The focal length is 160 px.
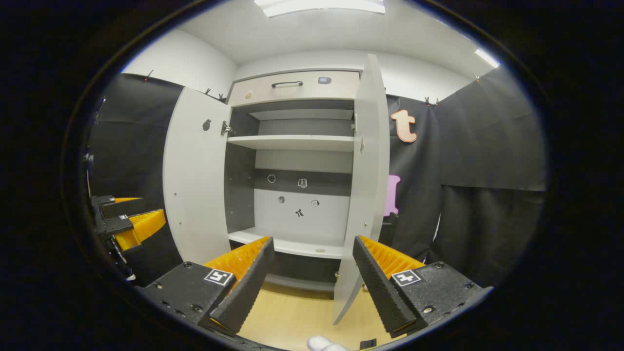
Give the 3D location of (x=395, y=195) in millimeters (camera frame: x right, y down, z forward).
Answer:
(549, 120, 933)

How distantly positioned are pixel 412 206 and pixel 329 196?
623mm

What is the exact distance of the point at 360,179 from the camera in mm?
341

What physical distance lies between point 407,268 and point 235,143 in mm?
664

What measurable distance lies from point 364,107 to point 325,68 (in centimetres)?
35.2

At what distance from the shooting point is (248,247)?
0.120 metres

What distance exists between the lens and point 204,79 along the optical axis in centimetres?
106.9

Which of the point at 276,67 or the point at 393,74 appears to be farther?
the point at 276,67

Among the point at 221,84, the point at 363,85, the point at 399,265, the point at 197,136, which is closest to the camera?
the point at 399,265

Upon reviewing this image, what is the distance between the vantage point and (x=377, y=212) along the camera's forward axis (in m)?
0.207

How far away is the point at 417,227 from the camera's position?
0.902 m

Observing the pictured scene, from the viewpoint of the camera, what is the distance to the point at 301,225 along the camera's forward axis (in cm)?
82.0

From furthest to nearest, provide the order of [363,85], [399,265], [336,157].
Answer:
[336,157], [363,85], [399,265]

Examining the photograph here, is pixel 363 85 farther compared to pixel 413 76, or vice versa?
pixel 413 76

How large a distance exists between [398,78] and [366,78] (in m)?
1.238

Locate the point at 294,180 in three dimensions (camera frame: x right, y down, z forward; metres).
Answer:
(-0.098, 0.008, 0.815)

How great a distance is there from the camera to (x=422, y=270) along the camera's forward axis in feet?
0.204

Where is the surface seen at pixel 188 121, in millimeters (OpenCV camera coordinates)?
(-363, -192, 317)

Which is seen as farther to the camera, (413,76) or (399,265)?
(413,76)

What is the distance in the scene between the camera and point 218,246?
0.487 metres

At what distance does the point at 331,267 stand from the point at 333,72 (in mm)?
959

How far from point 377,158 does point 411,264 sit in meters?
0.172

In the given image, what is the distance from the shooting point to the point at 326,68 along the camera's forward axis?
45.9 cm
